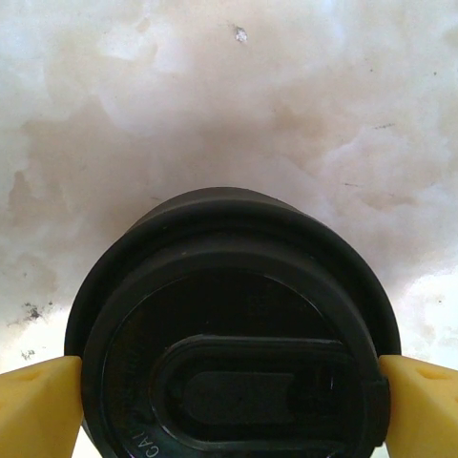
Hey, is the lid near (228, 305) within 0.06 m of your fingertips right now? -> Yes.
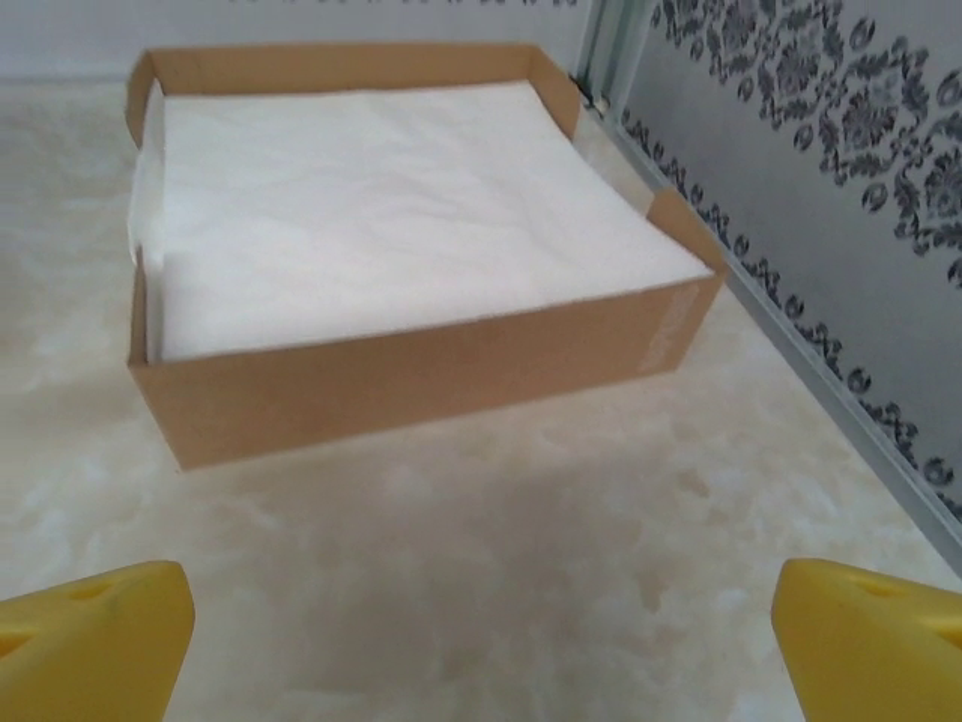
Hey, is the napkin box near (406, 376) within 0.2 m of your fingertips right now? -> Yes.
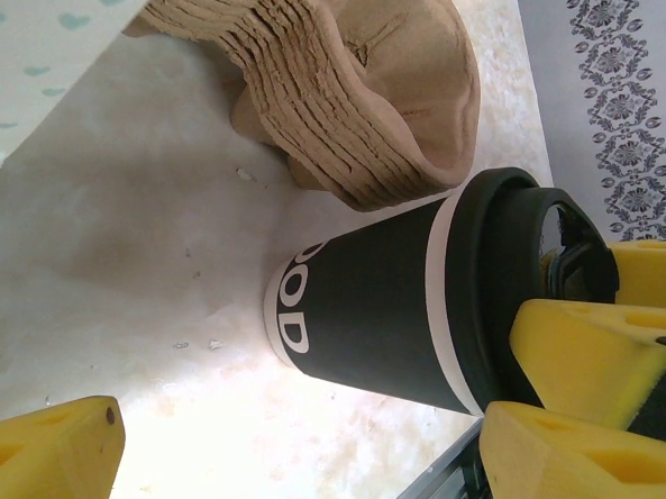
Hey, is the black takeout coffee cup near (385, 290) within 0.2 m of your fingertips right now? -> Yes.
